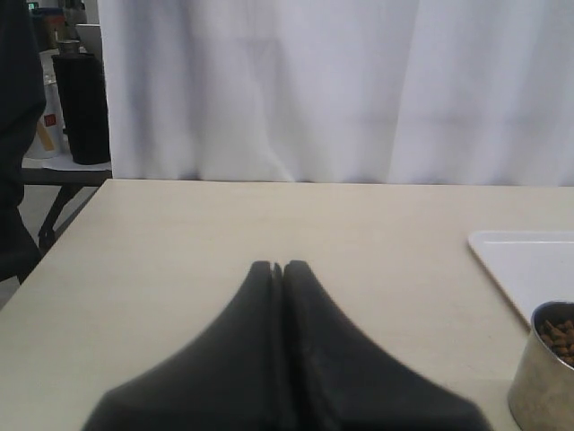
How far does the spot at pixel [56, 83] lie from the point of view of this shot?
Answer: 78.1 centimeters
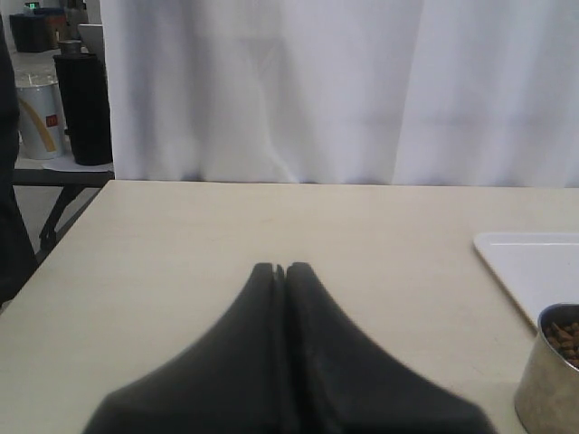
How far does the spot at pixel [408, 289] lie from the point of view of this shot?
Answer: 47.6 centimeters
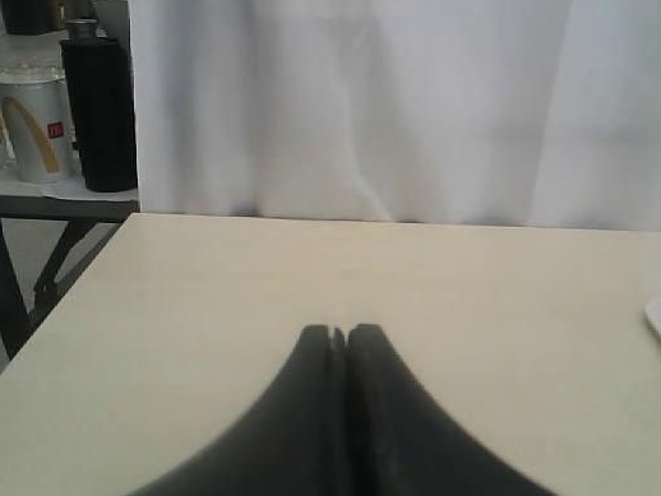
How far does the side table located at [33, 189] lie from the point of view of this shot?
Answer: 79.2 centimeters
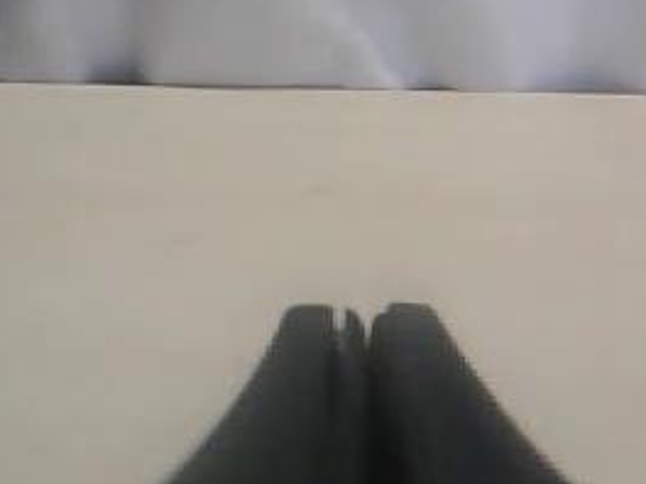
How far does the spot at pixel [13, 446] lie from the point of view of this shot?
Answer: 43.5 centimeters
